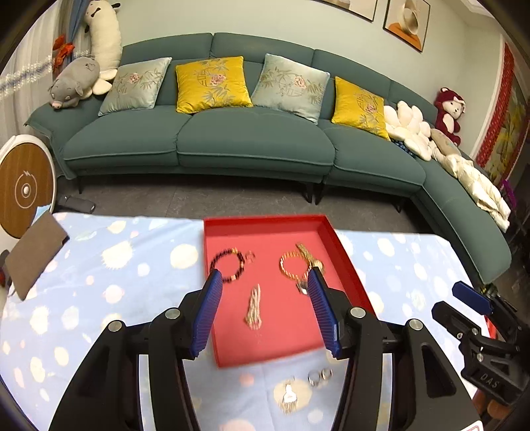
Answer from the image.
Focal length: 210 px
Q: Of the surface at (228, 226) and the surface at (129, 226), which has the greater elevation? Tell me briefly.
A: The surface at (228, 226) is higher.
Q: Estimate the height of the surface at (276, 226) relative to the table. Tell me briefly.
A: Its height is 20 millimetres.
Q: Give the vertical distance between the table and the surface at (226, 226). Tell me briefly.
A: Its height is 27 millimetres.
